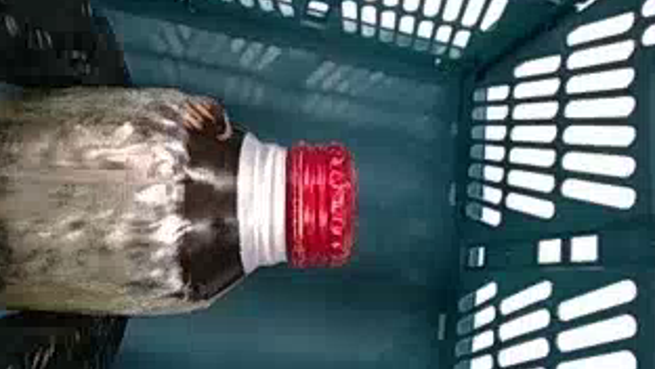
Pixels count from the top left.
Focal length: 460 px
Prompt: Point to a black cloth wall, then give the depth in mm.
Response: Not visible.

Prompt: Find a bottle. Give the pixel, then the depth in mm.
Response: [87, 202], 119 millimeters

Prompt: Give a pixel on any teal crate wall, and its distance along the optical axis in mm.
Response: [402, 317], 306 millimeters

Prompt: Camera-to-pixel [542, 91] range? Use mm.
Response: 262 millimeters.

